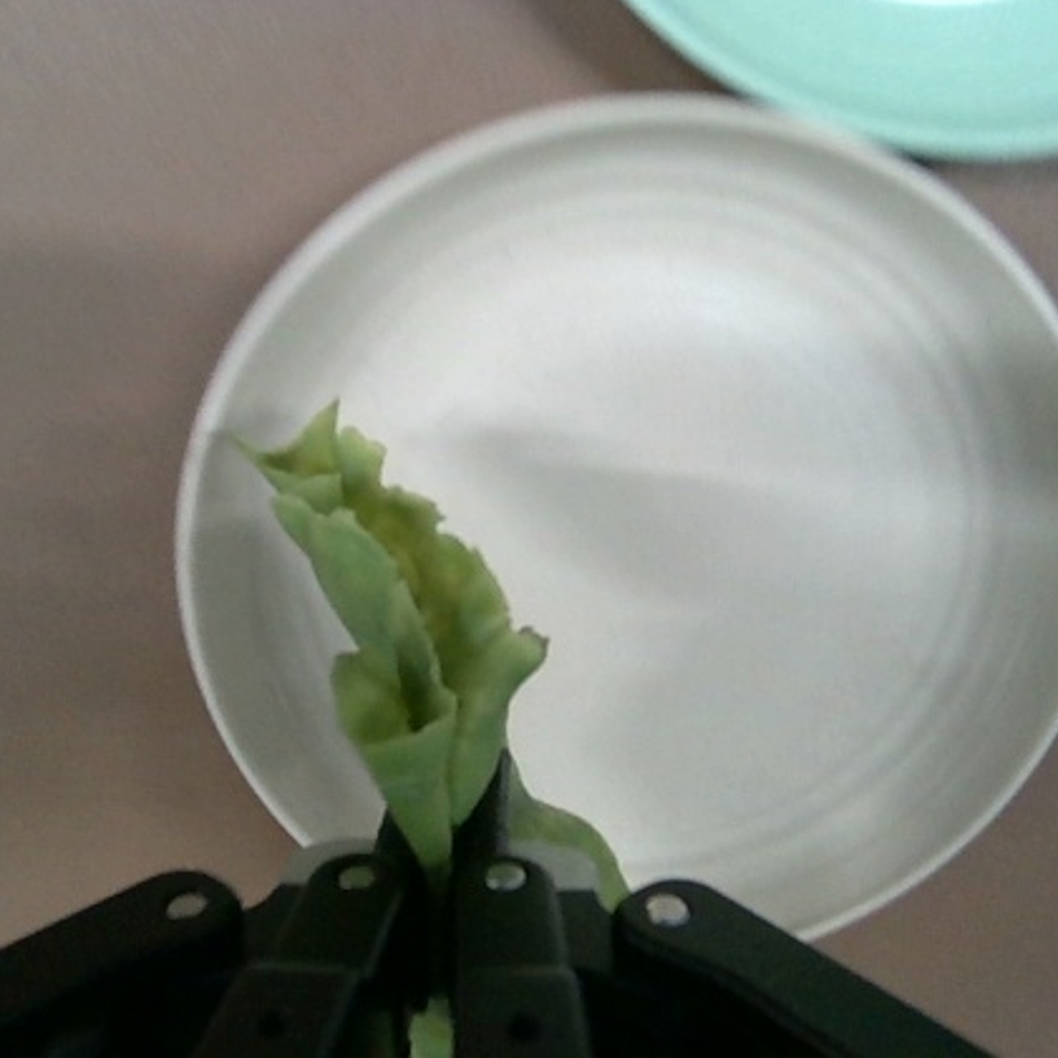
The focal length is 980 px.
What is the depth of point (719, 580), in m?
0.225
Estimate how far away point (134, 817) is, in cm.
24.9
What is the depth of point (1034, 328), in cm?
19.4
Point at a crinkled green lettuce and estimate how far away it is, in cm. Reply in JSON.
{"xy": [434, 668], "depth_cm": 12.8}
